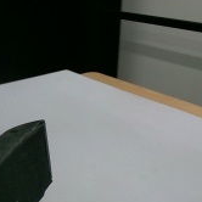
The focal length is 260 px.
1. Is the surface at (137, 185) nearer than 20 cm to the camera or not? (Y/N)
N
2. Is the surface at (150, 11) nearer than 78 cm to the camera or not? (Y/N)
N
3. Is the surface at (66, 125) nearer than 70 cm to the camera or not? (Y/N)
Y
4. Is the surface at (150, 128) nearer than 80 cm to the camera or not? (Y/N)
Y
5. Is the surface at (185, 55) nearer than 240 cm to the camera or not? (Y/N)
Y
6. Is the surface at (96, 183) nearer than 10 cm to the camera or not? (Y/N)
N
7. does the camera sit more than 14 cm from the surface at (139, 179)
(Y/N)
Y
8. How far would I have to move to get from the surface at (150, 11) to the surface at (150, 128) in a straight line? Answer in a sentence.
It comes to 139.0 cm.
